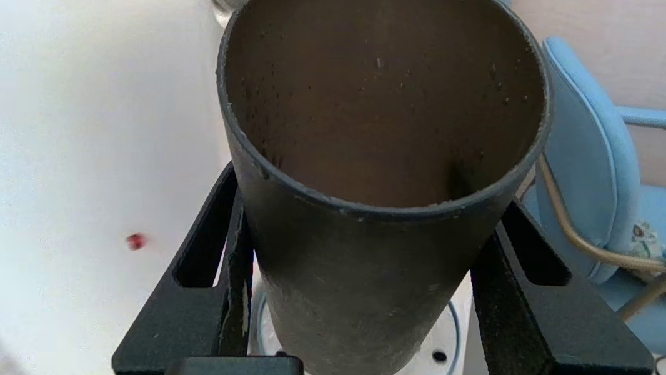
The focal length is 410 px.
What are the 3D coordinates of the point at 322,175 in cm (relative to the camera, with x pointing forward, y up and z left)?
(18.4, 0.5, 0.5)

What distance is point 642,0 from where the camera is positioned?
927mm

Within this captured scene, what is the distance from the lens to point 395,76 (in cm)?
15.4

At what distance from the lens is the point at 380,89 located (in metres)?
0.160

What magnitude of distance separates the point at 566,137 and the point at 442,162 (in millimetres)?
644

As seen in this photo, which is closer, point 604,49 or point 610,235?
point 610,235

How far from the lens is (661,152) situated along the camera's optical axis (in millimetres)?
1066

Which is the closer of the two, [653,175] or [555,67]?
[555,67]

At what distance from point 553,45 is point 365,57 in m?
0.762

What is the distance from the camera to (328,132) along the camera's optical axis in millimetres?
172

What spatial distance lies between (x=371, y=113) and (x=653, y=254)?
746 millimetres

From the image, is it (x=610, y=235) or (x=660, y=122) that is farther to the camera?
(x=660, y=122)

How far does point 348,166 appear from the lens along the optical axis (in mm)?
184

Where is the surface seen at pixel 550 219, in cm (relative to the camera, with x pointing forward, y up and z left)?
(79.1, -6.2, -41.5)

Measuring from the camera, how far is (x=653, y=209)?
1002 millimetres

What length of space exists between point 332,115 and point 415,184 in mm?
47

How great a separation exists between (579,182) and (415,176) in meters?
0.598

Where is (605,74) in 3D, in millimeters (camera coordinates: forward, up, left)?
(1030, 284, -679)

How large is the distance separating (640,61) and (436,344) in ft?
3.526

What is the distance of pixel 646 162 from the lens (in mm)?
1094

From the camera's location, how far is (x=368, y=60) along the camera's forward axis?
15.2 centimetres
